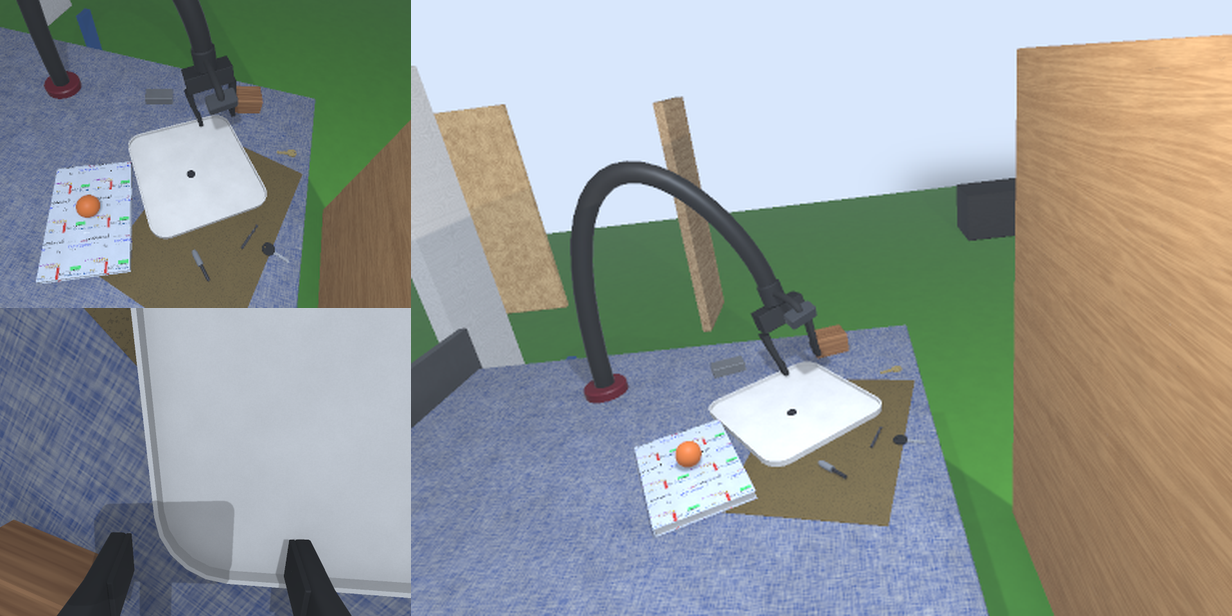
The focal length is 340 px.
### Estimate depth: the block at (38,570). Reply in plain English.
Along the camera's viewing axis, the block at (38,570) is 6.7 in out.

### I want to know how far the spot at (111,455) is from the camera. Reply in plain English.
From the viewpoint of this photo, the spot at (111,455) is 7.0 in away.

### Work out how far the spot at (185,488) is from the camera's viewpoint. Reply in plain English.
The range from the camera to the spot at (185,488) is 6.7 in.

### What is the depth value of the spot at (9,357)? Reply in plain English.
Along the camera's viewing axis, the spot at (9,357) is 6.9 in out.

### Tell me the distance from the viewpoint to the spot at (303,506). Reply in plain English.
The spot at (303,506) appears at a camera distance of 6.2 in.

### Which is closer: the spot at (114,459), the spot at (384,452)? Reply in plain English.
Between the spot at (114,459) and the spot at (384,452), the one more in the foreground is the spot at (384,452).

